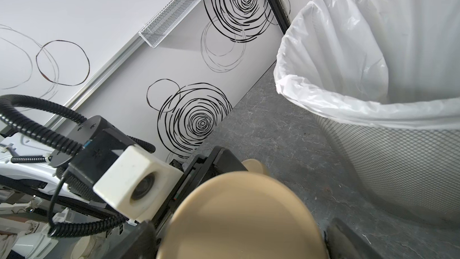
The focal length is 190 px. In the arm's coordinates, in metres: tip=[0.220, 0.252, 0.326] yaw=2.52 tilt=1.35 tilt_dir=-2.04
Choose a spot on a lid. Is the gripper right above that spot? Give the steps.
Lid: at (244, 238)
Going straight down, the gripper lands at: (242, 228)
Gap right in the picture ~ 0.000 m
Gap up in the picture ~ -0.004 m
Picture right, in the arm's axes = (cos(yaw), sin(yaw)) = (cos(2.52), sin(2.52)) = (-0.813, 0.582)
Picture up, in the arm's axes = (-sin(yaw), cos(yaw)) = (-0.582, -0.813)
Move = gap right * picture right + gap up * picture up = 0.000 * (-0.813, 0.582) + (-0.004) * (-0.582, -0.813) = (0.002, 0.003) m
New position = tip + move = (0.220, 0.252) + (0.002, 0.003) = (0.222, 0.255) m
Distance to move = sqrt(0.002**2 + 0.003**2) = 0.004 m
Lined up (within 0.02 m)? 0.004 < 0.02, so yes
